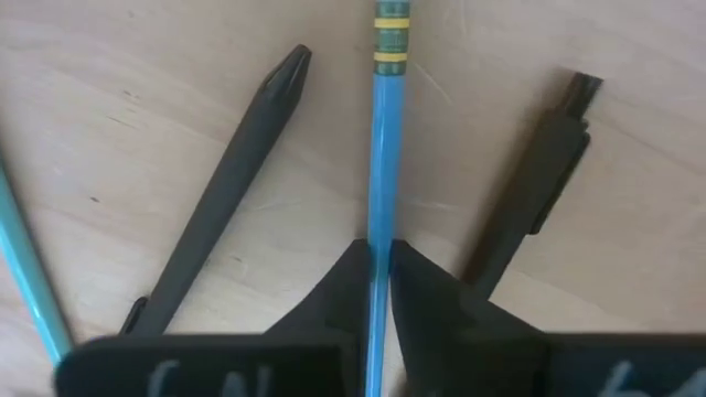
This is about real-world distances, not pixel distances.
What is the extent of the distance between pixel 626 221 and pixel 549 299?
0.032 metres

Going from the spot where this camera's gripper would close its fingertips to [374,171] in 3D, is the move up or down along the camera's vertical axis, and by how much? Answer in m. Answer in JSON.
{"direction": "up", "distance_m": 0.025}

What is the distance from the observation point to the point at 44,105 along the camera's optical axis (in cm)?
9.5

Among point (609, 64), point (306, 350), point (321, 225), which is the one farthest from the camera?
point (321, 225)

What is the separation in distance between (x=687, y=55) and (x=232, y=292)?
137 mm

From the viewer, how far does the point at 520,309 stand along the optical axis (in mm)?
113

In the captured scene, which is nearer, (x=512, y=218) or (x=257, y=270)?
(x=512, y=218)

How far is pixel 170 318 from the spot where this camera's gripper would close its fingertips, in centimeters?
8.1

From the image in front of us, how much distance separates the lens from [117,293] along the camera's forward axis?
0.128 m

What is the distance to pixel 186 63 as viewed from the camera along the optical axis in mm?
86

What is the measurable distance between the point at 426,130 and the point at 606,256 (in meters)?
0.064

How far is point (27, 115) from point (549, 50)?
13.4 centimetres

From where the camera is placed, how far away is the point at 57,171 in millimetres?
105

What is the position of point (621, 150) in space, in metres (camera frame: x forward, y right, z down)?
(0.086, 0.066, -0.011)

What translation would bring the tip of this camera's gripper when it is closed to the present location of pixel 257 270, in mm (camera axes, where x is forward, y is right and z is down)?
(7, -41, 6)

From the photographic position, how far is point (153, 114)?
0.093m

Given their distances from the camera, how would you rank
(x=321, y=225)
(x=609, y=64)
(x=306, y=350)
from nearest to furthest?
1. (x=306, y=350)
2. (x=609, y=64)
3. (x=321, y=225)

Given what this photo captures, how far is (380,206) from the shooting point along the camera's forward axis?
0.096m

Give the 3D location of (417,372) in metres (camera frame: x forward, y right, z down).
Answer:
(0.084, 0.016, 0.042)

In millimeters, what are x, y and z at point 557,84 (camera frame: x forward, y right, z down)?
(80, 47, -25)

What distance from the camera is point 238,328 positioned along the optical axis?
0.130m

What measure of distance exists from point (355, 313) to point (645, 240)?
88mm

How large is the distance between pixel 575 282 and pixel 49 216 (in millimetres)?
166

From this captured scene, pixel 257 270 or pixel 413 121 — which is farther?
pixel 257 270

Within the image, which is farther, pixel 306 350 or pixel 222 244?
pixel 222 244

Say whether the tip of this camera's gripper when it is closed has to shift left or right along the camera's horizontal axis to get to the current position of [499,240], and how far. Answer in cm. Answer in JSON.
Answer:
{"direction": "right", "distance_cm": 2.9}

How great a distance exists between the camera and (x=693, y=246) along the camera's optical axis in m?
0.096
